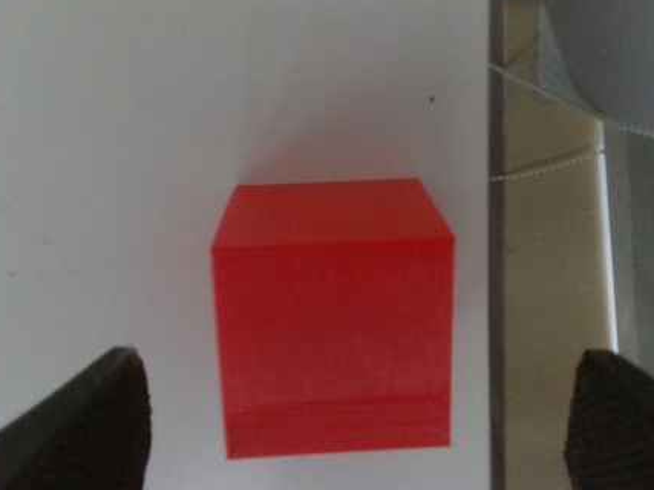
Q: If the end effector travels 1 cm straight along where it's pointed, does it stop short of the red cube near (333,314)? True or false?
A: true
